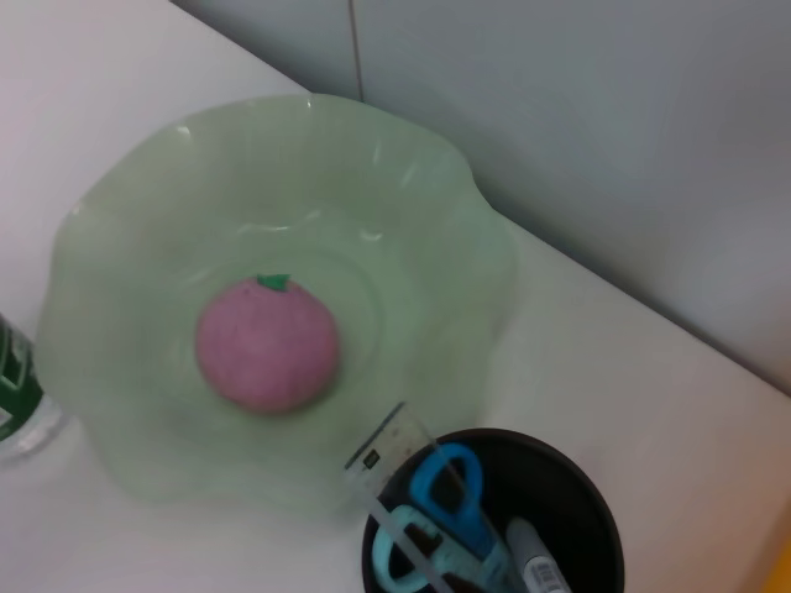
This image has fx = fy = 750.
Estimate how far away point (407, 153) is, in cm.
38.7
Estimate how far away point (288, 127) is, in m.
0.39
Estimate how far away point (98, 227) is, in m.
0.36
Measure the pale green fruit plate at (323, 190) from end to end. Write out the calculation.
True size ~ 20.8 cm
Opposite edges: (50, 283), (501, 316)
Size in pixels = sqrt((501 - 50)**2 + (316 - 283)**2) = 452 px
